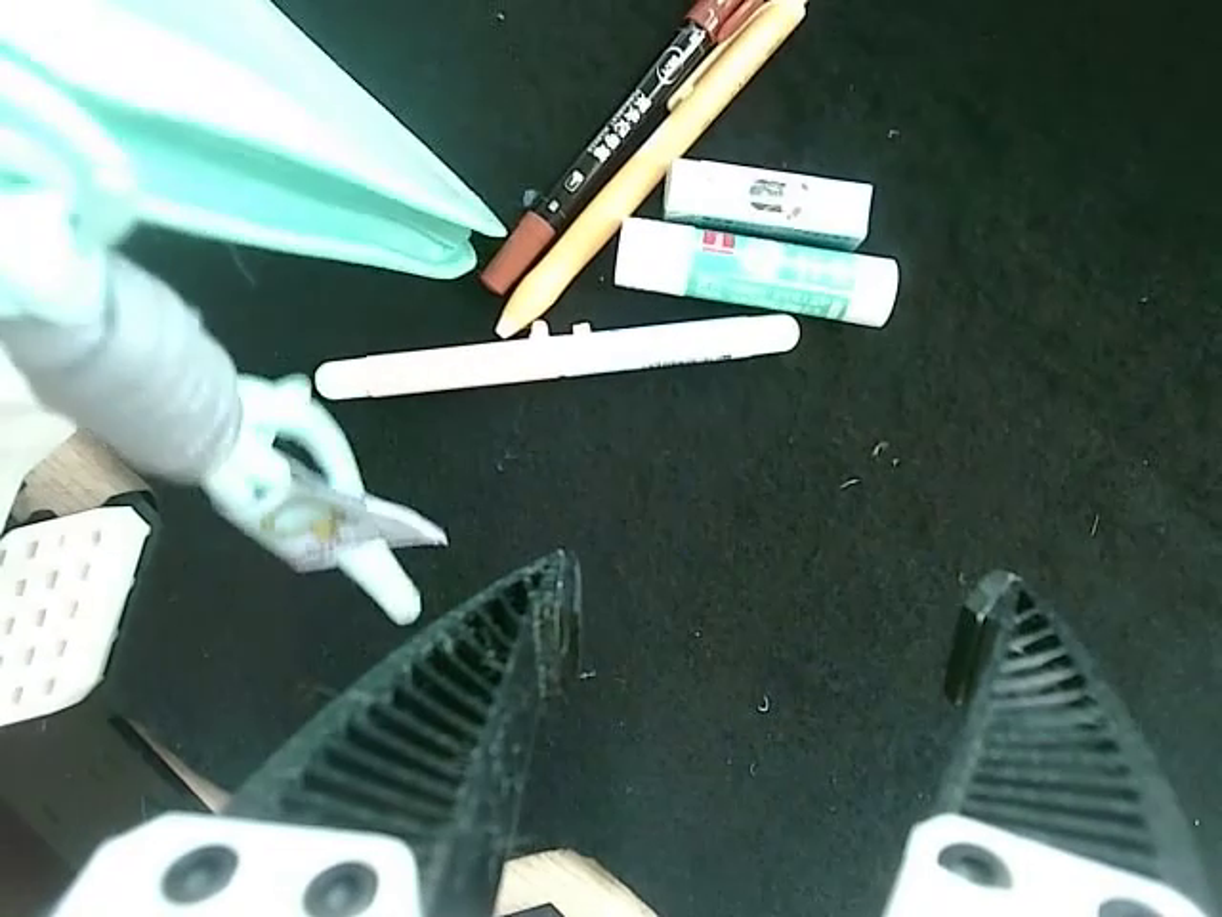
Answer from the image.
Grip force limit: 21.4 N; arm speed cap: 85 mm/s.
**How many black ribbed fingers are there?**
There are two black ribbed fingers.

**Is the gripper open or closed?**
It's open.

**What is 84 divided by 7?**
84 divided by 7 is 12.

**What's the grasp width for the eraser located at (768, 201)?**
2.0 cm

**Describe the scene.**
Several stationery items, including pens, a glue stick and a small white block like an eraser, lie on a dark surface. Two black ribbed gripper fingers reach in from the bottom, and pale green objects, out of focus, are on the left.

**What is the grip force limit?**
21.4 N

